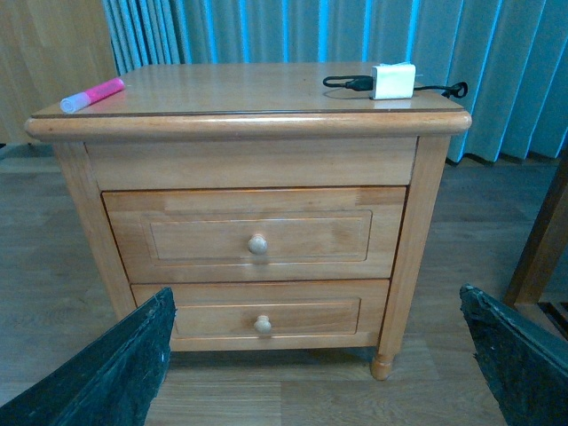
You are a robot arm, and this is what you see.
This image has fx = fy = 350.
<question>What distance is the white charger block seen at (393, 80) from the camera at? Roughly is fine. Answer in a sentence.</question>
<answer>As far as I can tell, the white charger block seen at (393, 80) is 413 mm from the camera.</answer>
